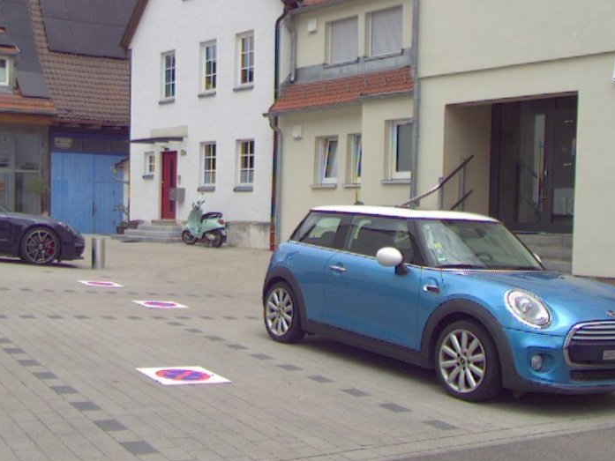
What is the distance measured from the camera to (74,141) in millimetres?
32689

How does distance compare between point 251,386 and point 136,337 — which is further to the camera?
point 136,337

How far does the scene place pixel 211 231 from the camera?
73.5 feet

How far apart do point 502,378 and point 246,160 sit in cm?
1672

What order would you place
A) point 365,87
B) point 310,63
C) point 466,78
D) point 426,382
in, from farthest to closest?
point 310,63, point 365,87, point 466,78, point 426,382

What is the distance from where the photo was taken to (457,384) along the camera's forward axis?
6.90m

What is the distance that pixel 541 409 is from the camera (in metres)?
6.61

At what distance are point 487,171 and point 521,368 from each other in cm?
933

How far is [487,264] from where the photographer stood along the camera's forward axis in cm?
735

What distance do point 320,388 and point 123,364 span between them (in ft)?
5.30

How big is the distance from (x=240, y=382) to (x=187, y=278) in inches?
318

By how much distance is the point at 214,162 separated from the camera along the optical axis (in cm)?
2351

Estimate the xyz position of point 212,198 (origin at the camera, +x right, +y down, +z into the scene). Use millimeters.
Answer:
(-2615, -825, 23633)

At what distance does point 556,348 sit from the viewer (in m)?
6.64

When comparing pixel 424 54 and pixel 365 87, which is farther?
pixel 365 87

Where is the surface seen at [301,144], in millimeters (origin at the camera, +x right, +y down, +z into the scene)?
(-184, -1971, 20878)

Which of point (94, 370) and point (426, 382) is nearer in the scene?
point (94, 370)

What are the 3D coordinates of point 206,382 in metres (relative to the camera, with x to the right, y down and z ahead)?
(-0.77, 1.11, 6.58)

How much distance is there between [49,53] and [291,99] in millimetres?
16635

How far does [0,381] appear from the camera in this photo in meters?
5.89

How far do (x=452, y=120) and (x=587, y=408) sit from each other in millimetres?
8800

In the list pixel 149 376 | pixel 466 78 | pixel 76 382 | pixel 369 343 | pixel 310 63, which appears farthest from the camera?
pixel 310 63

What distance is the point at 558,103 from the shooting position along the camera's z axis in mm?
14701
